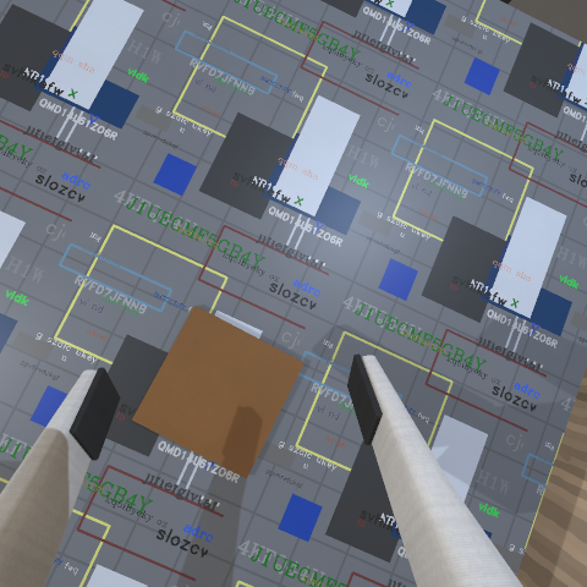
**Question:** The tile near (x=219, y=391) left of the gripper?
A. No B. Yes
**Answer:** B. Yes

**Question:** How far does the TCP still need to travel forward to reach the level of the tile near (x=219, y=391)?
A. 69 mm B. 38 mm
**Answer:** B. 38 mm

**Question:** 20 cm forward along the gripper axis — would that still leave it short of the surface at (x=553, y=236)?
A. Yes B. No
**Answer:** B. No

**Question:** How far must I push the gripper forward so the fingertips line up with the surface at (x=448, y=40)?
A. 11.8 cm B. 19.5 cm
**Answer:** B. 19.5 cm

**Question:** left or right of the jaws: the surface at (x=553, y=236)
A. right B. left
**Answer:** A. right

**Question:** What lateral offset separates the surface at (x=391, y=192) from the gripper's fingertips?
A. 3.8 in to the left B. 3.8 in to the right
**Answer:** B. 3.8 in to the right

